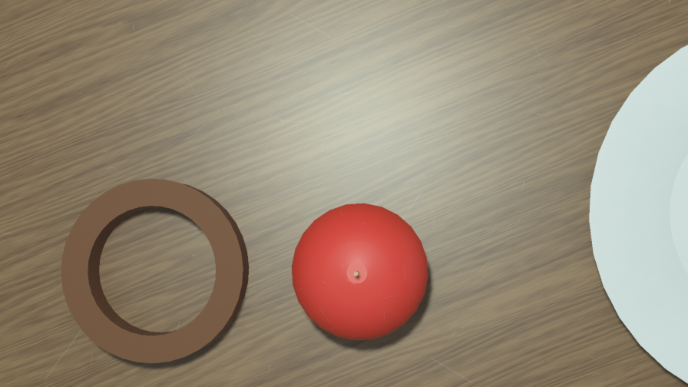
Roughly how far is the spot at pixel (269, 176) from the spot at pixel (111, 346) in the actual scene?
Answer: 13.7 cm
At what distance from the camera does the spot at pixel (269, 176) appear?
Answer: 66.5 cm
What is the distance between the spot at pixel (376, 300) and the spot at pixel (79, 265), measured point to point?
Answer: 18.2 cm
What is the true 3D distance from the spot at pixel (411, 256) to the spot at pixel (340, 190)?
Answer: 8.2 cm
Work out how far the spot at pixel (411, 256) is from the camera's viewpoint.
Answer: 60.0 cm
